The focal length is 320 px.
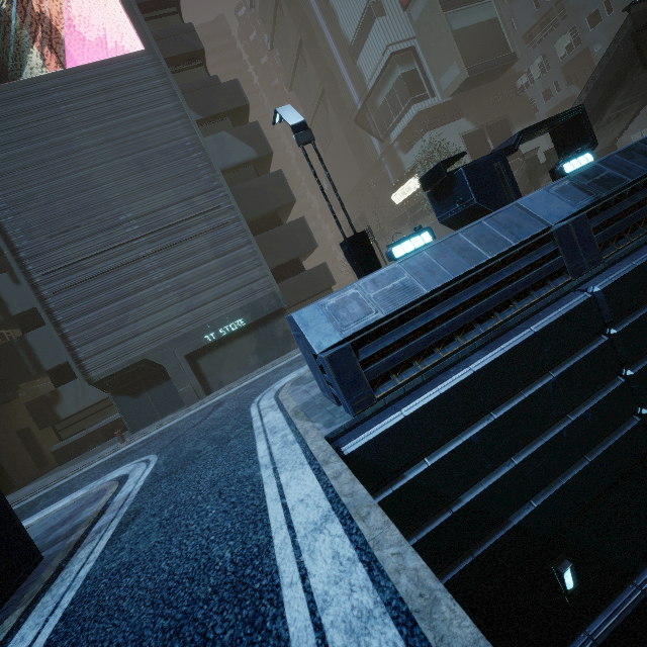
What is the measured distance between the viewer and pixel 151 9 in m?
17.8

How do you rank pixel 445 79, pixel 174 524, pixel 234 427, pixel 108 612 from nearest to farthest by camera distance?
pixel 108 612, pixel 174 524, pixel 234 427, pixel 445 79

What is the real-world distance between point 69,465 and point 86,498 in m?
8.56

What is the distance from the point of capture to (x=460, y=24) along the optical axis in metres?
26.0

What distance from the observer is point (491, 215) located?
7059 millimetres

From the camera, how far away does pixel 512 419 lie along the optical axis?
19.0 feet

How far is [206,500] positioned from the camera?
16.8 feet

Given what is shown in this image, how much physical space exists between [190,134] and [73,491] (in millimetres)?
14853

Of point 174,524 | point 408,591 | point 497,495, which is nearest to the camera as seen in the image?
point 408,591

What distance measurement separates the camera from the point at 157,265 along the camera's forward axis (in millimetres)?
14516

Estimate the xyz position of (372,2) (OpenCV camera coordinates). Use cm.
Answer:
(412, -2694, 2716)

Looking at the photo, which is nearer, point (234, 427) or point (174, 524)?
point (174, 524)

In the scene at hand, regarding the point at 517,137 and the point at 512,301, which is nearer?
the point at 512,301

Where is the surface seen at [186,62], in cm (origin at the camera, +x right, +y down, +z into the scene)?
(-774, -1477, 1828)

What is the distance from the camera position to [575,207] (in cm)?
704

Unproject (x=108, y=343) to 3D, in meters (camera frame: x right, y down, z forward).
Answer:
(-9.28, 0.85, 13.97)

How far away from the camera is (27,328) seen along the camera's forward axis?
1614cm

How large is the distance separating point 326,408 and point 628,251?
756cm

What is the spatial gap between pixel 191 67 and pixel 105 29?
75.0 ft

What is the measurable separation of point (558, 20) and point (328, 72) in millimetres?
23648

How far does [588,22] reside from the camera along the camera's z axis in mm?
30969

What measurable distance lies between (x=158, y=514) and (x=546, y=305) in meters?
8.25

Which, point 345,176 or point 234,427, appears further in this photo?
point 345,176
